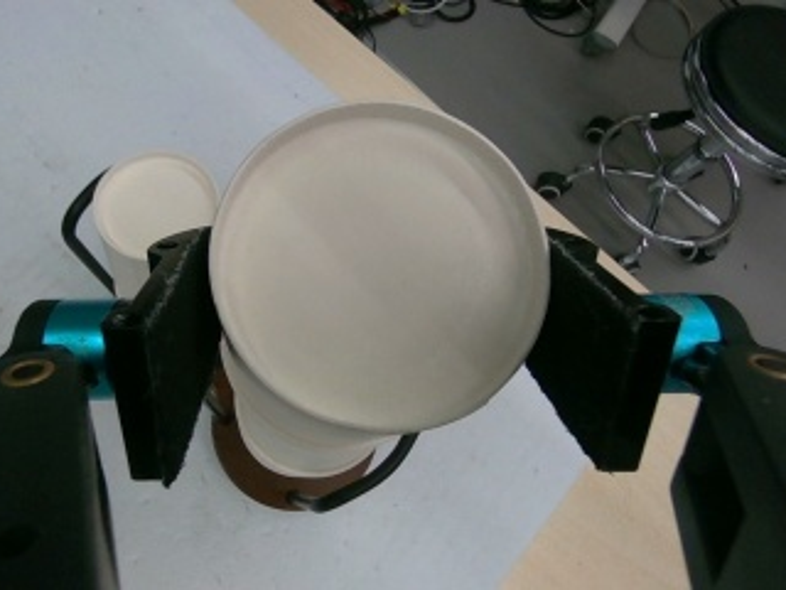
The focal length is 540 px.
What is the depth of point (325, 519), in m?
0.333
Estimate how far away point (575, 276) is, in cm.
9.0
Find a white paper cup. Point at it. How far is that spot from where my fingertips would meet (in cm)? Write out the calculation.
Where the fingertips would meet: pixel (366, 325), depth ≈ 11.2 cm
White paper cup: pixel (155, 190), depth ≈ 23.2 cm
Ahead = object depth − fingertip depth = 23.2 − 11.2 = 12.0 cm
Right of the fingertips ≈ -8.2 cm
Down from the fingertips ≈ -5.2 cm
Distance = √(ahead² + right² + down²) = √(12.0² + (-8.2)² + (-5.2)²) = 15.4 cm
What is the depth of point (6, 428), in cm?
6.0
